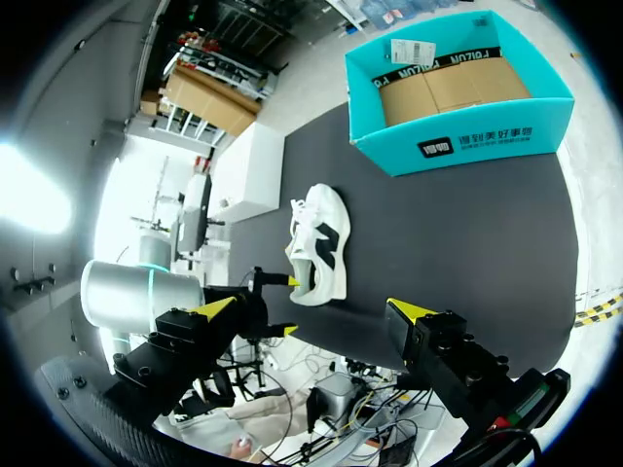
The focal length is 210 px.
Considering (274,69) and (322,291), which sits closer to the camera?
(322,291)

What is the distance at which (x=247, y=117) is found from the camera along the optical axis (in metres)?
3.01

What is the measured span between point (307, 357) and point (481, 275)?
1.59 metres

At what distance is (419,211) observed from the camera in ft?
1.19

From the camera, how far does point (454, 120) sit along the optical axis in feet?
0.66

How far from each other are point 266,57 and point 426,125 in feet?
17.13

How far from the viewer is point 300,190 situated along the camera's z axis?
2.070ft

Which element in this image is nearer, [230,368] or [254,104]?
[230,368]

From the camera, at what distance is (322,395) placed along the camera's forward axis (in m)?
0.90

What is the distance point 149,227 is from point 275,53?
4407 millimetres

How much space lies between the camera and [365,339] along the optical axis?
15.53 inches

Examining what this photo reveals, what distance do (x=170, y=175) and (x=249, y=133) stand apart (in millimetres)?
4722

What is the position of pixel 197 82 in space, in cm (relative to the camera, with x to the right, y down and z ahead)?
(-181.0, -230.9, 225.4)

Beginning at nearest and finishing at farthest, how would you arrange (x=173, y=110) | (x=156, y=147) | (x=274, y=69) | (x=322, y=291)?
(x=322, y=291) < (x=274, y=69) < (x=173, y=110) < (x=156, y=147)

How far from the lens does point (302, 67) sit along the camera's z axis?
2.38m

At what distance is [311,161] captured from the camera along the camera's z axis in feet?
2.02

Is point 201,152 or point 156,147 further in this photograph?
point 201,152

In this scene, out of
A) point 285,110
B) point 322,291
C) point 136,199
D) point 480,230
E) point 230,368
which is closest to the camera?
point 480,230

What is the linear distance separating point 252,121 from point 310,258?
344.3 cm

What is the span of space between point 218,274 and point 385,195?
3271 millimetres

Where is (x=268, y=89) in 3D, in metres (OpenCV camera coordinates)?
(-0.718, -2.273, 2.770)

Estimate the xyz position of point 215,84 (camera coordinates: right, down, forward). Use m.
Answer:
(-1.521, -2.281, 2.397)

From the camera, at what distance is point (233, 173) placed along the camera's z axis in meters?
0.72
